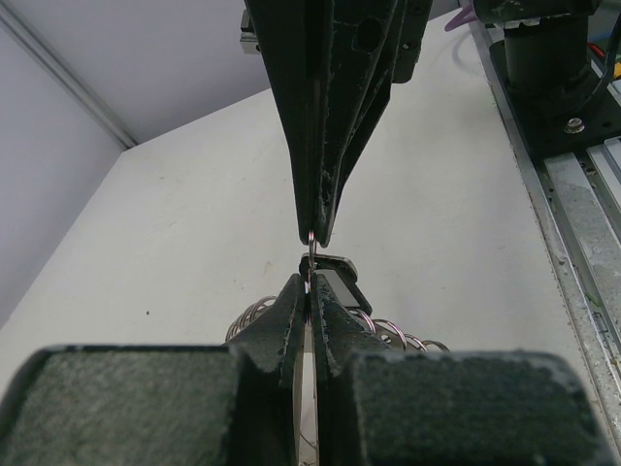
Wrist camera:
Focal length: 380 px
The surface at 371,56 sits 11.4 cm from the camera.
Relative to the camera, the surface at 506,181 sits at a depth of 31.2 cm.
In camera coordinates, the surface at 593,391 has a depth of 20.1 cm.
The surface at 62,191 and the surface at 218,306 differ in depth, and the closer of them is the surface at 218,306.
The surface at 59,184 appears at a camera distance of 69.9 cm.
